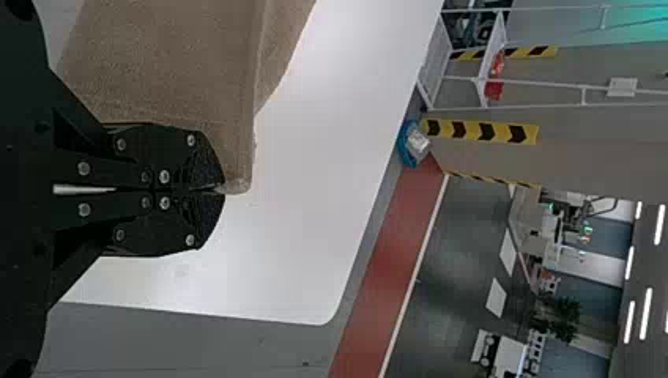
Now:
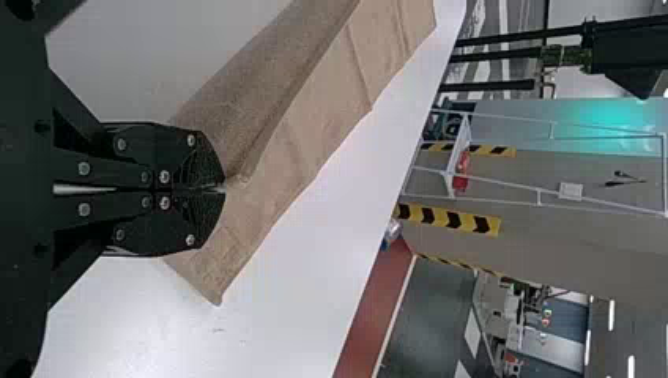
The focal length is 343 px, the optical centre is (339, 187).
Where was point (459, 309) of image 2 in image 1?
[494, 229]
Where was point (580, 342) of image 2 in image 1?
[622, 258]
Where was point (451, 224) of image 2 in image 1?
[484, 136]
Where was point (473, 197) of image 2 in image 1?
[508, 105]
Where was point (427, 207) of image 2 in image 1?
[458, 120]
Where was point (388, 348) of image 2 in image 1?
[421, 267]
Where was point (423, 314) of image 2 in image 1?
[456, 233]
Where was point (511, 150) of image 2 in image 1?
[552, 49]
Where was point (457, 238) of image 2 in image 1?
[491, 151]
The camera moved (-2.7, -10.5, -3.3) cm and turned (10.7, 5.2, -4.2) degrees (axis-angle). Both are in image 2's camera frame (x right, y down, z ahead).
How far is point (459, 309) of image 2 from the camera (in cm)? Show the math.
Match in image 1: (494, 229)
Lens distortion: small
With the camera's turn undone = (494, 229) rotated by (-10.7, -5.2, 4.2) degrees = (458, 304)
Disparity in y = 304 - 309 = -5 px, too small to triangulate
Depth ~ 543.0 cm
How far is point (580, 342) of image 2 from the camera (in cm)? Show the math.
Match in image 1: (622, 258)
Lens distortion: small
With the camera's turn undone = (622, 258) rotated by (-10.7, -5.2, 4.2) degrees = (580, 341)
Disparity in y = 341 - 342 = -1 px, too small to triangulate
Depth ~ 1146.1 cm
